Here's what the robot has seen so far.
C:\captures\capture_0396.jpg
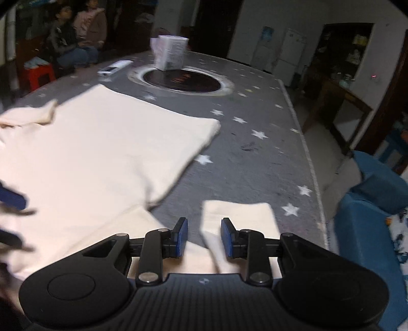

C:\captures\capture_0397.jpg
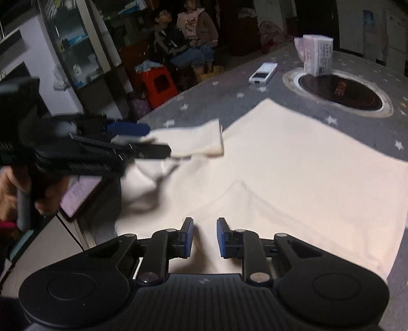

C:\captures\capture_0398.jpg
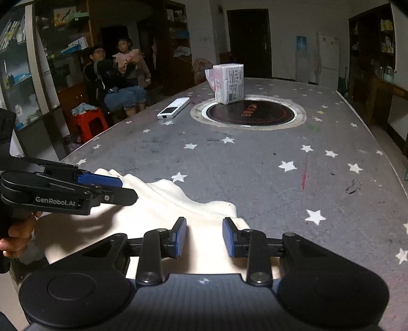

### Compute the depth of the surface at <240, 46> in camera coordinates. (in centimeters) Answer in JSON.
{"estimate_cm": 379.7}

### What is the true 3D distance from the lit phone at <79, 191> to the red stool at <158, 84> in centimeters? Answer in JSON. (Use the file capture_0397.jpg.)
{"estimate_cm": 182.0}

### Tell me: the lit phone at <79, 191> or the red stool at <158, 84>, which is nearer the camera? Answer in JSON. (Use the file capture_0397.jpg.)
{"estimate": "lit phone"}

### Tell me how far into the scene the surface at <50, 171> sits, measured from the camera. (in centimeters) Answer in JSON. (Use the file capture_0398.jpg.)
{"estimate_cm": 16.0}

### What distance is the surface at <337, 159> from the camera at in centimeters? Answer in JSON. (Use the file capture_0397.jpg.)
{"estimate_cm": 19.7}

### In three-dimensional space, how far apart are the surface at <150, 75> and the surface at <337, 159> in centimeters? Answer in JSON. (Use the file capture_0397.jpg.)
{"estimate_cm": 190.4}

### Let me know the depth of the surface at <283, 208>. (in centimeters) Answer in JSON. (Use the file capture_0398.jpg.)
{"estimate_cm": 19.4}

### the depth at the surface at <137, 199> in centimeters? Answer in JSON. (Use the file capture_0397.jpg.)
{"estimate_cm": 22.3}

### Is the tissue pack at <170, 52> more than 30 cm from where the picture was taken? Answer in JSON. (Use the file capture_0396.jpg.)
{"estimate": true}

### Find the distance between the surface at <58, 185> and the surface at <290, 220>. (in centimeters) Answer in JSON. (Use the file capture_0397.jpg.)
{"estimate_cm": 22.6}

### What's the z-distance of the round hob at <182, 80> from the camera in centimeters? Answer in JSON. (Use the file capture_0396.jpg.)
{"estimate_cm": 48.6}

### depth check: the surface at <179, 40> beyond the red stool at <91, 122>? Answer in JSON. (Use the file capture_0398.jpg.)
{"estimate": true}

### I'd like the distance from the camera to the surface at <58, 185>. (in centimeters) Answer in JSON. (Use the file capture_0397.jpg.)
{"estimate_cm": 14.4}

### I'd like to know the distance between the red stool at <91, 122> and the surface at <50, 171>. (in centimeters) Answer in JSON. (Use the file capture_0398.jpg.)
{"estimate_cm": 188.2}

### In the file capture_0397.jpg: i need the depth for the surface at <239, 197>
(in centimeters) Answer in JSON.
{"estimate_cm": 19.4}

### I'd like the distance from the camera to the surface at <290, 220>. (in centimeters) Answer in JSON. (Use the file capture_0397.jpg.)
{"estimate_cm": 16.4}

